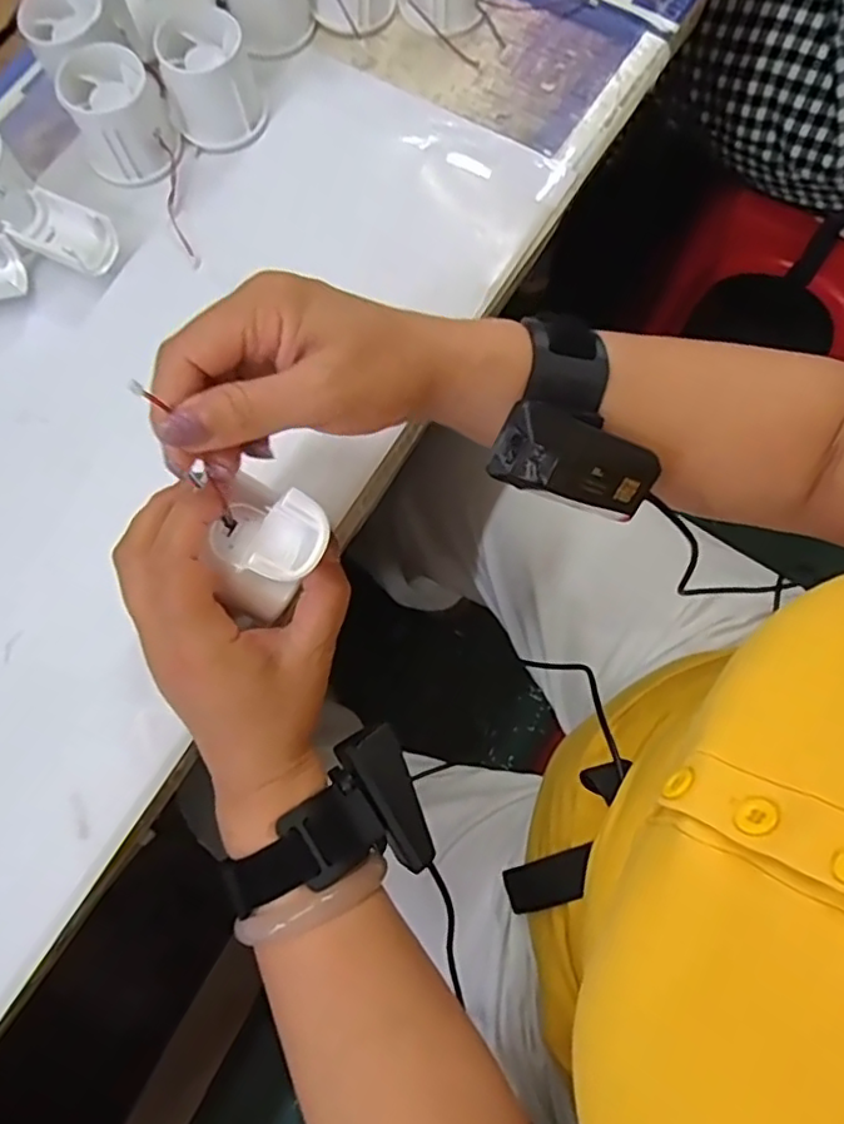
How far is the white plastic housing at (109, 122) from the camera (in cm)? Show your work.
Endpoints: (84, 45), (151, 183)
Physical size ≈ 9.2 cm
Size in the image = √((151 − 84)² + (183 − 45)²) = 153 px
Focal length ≈ 700 px
Depth = focal length × physical size ÷ size in the image = 700 × 9.2 ÷ 153 = 42.1 cm
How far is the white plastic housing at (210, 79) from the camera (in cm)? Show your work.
Endpoints: (185, 9), (231, 150)
Physical size ≈ 9.1 cm
Size in the image = √((231 − 185)² + (150 − 9)²) = 148 px
Depth = focal length × physical size ÷ size in the image = 700 × 9.1 ÷ 148 = 43.0 cm
